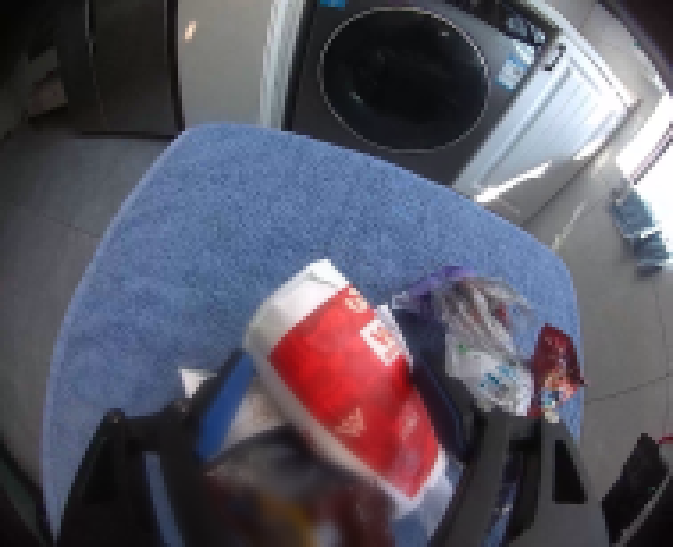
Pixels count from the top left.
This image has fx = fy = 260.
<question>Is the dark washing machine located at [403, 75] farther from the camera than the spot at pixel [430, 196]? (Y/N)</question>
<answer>Y</answer>
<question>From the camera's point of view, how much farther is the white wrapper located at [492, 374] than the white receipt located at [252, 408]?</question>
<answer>24 mm</answer>
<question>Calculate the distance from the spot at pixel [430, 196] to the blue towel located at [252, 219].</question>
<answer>188 mm</answer>
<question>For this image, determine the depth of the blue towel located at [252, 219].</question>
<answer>200 mm</answer>
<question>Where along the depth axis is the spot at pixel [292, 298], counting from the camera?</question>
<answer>112 mm</answer>
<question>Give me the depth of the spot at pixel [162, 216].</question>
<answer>183 mm</answer>
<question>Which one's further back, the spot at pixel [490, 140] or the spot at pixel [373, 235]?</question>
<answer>the spot at pixel [490, 140]</answer>
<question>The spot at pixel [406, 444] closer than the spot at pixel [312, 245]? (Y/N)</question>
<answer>Y</answer>
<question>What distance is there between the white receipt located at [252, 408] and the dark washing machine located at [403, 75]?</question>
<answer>773 mm</answer>
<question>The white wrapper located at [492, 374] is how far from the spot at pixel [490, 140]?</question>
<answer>833 mm</answer>
